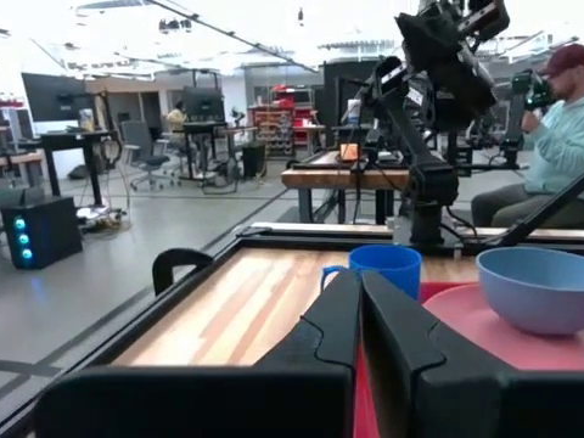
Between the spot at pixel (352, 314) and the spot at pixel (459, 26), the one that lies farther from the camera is the spot at pixel (459, 26).
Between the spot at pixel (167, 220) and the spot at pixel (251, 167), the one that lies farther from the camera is the spot at pixel (251, 167).
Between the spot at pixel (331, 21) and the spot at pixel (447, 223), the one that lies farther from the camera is the spot at pixel (331, 21).
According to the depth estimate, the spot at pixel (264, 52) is 483 centimeters from the camera.
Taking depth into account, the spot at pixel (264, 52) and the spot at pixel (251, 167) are 141 centimeters apart.
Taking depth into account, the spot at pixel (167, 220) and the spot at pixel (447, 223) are 392 centimeters apart.
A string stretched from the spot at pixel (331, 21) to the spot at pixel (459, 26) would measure 460 centimeters.
